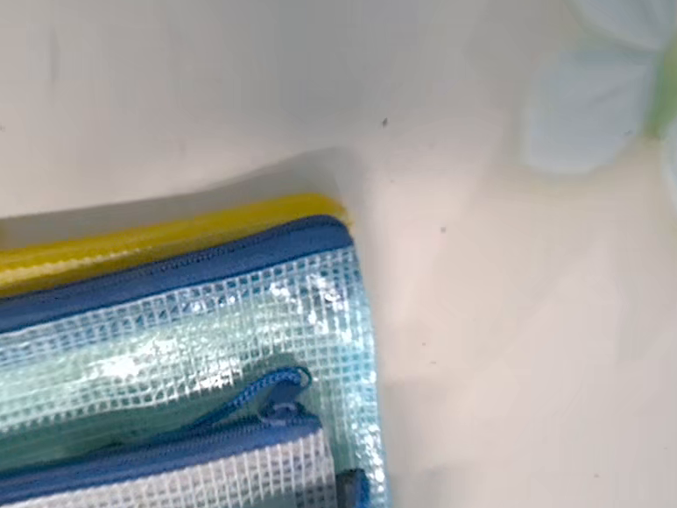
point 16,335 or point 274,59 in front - Point 16,335
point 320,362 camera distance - 15.3 cm
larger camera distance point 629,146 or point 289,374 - Point 629,146
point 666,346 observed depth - 21.7 cm
